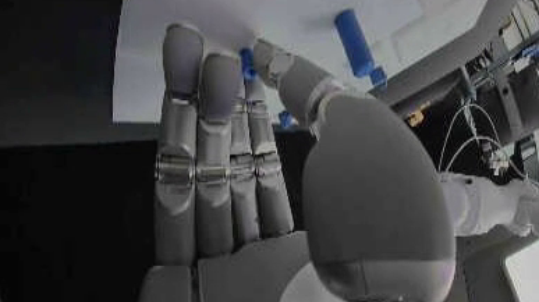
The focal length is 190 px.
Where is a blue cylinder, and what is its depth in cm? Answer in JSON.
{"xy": [354, 43], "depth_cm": 11.2}
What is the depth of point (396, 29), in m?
0.182
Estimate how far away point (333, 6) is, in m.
0.125
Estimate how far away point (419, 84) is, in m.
0.528
